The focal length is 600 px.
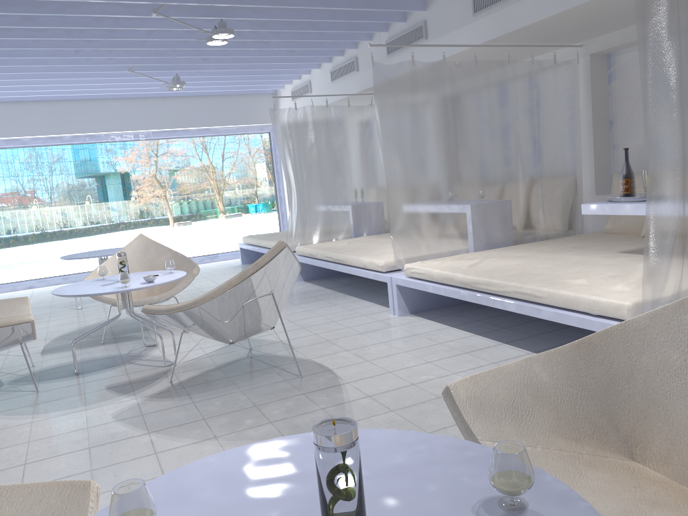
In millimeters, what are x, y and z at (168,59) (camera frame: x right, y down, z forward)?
(-1882, -2135, 6408)

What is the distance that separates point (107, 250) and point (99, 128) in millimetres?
2497

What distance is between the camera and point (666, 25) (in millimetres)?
2315

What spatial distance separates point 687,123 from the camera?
2.46m

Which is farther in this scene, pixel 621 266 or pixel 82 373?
pixel 82 373

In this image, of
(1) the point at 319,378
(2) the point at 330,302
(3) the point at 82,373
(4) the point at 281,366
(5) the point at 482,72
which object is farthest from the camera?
(2) the point at 330,302

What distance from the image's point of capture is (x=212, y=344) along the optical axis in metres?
4.16

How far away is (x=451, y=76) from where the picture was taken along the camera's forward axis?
4.53m

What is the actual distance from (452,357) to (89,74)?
552 cm

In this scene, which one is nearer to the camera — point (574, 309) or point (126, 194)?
point (574, 309)

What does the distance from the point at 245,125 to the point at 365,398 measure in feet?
22.8

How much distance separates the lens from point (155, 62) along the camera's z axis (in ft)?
20.8

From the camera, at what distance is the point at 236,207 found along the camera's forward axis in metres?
10.8

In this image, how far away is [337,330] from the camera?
419 centimetres

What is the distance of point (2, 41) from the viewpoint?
5.16m

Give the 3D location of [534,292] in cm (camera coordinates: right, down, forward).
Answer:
(99, 18, 310)

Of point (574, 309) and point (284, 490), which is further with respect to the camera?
point (574, 309)

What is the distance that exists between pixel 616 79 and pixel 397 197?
2245 millimetres

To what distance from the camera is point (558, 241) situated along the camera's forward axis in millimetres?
4662

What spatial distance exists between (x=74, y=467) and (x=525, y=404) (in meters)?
1.83

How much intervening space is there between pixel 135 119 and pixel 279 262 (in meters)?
6.04

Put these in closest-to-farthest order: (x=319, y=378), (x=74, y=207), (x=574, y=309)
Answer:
1. (x=574, y=309)
2. (x=319, y=378)
3. (x=74, y=207)

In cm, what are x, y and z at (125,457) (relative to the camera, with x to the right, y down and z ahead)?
(-90, 82, 246)
